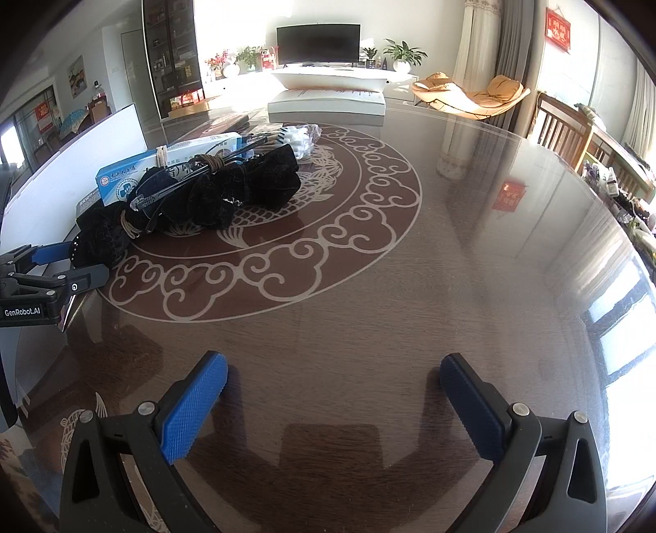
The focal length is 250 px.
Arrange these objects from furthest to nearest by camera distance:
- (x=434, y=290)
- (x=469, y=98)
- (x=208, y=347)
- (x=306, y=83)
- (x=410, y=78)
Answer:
1. (x=410, y=78)
2. (x=469, y=98)
3. (x=306, y=83)
4. (x=434, y=290)
5. (x=208, y=347)

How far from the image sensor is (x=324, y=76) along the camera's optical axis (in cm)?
34.1

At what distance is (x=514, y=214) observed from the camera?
18.4cm

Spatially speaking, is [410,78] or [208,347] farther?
[410,78]

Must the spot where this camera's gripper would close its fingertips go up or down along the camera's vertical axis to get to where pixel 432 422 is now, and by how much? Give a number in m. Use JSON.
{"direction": "down", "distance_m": 0.022}

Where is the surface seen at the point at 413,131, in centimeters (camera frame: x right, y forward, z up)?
(11.9, 30.4, 21.6)

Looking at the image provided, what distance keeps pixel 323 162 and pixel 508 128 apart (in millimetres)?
2489

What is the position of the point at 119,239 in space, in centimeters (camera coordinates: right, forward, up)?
(-15.8, 13.8, 3.1)

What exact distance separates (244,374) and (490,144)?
45.3 centimetres

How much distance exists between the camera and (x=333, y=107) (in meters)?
0.35

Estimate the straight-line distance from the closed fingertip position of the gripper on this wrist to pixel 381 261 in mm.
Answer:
56

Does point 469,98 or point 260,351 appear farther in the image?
point 469,98

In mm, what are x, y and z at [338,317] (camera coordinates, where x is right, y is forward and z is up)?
(4, 118, -17)

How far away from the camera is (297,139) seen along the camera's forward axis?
0.20 metres

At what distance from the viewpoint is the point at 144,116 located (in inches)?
100.78

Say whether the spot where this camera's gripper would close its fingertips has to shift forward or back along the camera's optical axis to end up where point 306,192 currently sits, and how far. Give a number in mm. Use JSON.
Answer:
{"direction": "forward", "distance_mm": 56}

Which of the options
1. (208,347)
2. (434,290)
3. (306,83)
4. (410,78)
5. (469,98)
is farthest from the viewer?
(410,78)

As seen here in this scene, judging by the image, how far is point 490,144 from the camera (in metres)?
0.31

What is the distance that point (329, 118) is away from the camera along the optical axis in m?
0.33

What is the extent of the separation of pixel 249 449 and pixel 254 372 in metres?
0.03

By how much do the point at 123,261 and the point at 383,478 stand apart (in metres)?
0.21

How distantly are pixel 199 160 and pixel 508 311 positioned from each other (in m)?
0.23

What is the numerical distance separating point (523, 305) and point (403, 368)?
9.2cm

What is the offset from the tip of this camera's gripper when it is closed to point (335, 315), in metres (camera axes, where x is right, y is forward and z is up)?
(0.001, -0.010, 0.020)

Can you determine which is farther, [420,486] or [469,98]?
[469,98]

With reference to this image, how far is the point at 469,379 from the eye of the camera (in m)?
0.08

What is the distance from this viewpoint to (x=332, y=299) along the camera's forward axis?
12.5 centimetres
